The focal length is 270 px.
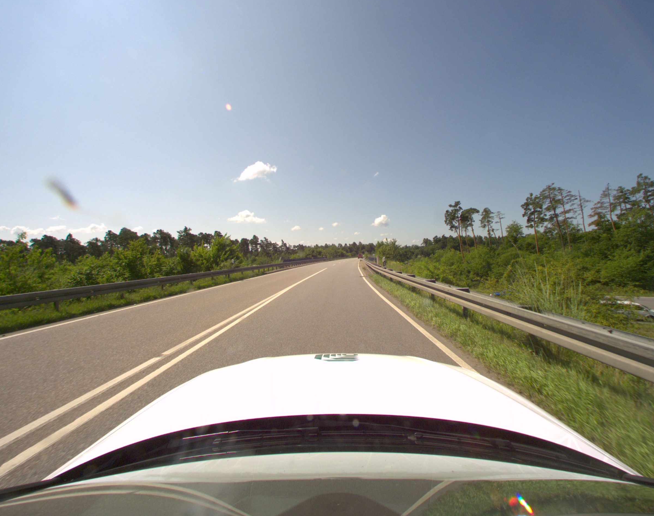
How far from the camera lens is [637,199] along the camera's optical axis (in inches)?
2313

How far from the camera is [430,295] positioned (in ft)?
26.2

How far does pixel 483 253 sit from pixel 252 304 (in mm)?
74656

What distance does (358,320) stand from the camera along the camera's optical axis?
6140 millimetres

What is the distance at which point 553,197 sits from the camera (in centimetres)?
6913

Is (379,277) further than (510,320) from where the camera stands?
Yes

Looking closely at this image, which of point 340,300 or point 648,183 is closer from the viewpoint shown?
point 340,300

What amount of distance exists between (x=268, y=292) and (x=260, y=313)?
13.4 feet

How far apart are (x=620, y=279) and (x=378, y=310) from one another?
6594 cm

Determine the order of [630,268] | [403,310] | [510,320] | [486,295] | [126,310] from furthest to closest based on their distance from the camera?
[630,268] → [126,310] → [403,310] → [486,295] → [510,320]

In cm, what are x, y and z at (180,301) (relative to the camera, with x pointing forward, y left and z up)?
(947, 512, -151)

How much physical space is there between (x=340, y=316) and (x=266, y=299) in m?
3.64

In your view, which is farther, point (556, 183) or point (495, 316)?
point (556, 183)

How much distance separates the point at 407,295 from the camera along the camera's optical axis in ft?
28.4

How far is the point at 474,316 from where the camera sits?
18.7 ft

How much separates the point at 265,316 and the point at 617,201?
105m

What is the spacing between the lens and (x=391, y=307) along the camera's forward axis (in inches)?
293

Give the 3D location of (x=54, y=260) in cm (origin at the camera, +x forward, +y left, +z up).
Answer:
(1064, 1068, -9)

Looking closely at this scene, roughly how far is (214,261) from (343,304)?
23374 millimetres

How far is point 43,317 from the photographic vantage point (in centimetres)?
673

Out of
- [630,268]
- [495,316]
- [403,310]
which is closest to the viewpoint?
[495,316]

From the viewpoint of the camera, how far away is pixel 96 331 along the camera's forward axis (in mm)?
5799

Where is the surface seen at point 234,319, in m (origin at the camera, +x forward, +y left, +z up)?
(6.50, 2.23, -1.47)
